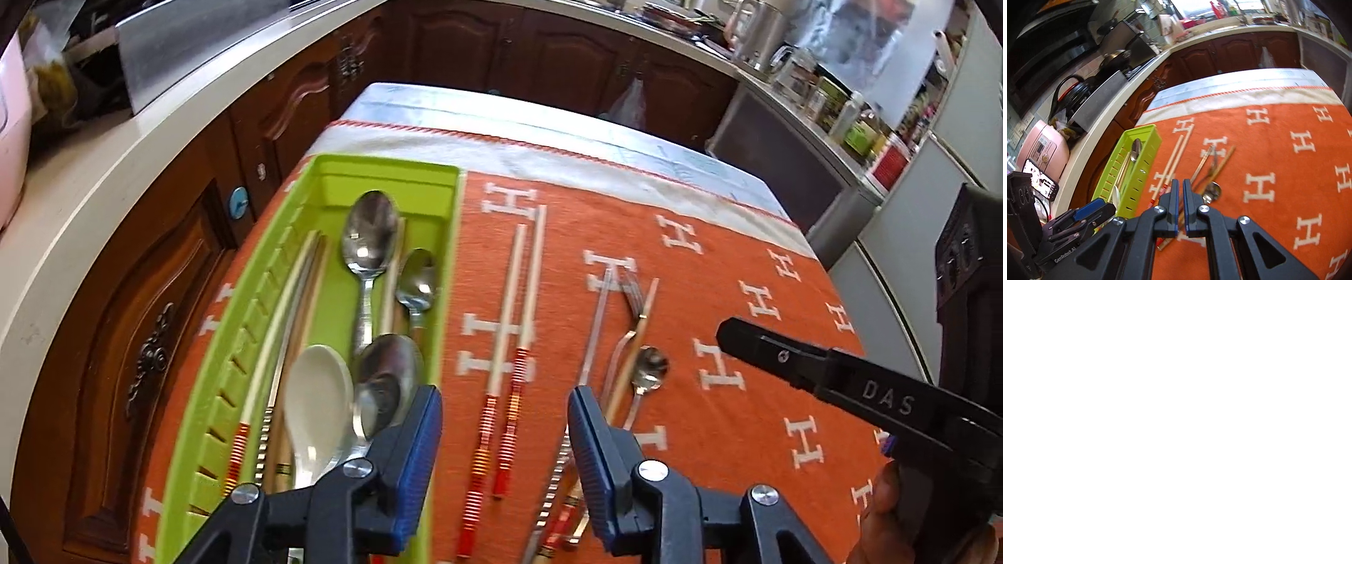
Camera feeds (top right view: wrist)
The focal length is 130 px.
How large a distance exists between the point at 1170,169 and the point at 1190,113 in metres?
0.161

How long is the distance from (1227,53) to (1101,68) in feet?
3.013

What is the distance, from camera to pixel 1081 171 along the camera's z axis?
1.054 ft

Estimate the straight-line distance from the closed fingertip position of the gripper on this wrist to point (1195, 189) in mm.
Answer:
88

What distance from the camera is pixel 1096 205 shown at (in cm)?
15.9

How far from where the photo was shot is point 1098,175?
0.401 meters

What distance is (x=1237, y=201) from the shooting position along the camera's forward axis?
0.165 m

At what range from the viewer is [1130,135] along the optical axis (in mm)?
354

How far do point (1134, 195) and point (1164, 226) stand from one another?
7.27 inches

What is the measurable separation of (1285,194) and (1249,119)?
16.3 centimetres

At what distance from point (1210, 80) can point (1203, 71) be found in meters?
0.704

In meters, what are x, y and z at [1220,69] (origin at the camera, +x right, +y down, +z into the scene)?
(0.336, -0.654, 0.912)

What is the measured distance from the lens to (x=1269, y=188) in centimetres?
15.1

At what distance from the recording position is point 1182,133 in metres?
0.301

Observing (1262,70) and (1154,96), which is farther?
(1154,96)

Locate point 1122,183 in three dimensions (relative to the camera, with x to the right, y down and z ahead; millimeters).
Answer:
(-139, 86, 291)

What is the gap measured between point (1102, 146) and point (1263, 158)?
1.576 ft

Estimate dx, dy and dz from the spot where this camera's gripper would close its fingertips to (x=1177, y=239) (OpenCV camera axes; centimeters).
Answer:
(-0.5, 10.3, 3.7)

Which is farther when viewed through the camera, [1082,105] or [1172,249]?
[1082,105]

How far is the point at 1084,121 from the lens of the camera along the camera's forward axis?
1.252 ft

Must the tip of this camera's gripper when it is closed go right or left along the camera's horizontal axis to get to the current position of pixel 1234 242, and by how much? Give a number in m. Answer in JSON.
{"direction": "right", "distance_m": 0.032}

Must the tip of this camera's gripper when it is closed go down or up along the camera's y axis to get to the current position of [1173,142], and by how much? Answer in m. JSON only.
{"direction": "up", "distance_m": 0.049}

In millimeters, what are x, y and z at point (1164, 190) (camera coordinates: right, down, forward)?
(-29, 76, 229)

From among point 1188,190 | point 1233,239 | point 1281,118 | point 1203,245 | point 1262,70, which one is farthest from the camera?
point 1262,70

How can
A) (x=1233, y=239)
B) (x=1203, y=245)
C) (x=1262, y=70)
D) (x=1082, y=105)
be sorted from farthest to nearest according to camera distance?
(x=1082, y=105)
(x=1262, y=70)
(x=1203, y=245)
(x=1233, y=239)

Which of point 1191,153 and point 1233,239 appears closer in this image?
point 1233,239

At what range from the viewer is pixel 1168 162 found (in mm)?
262
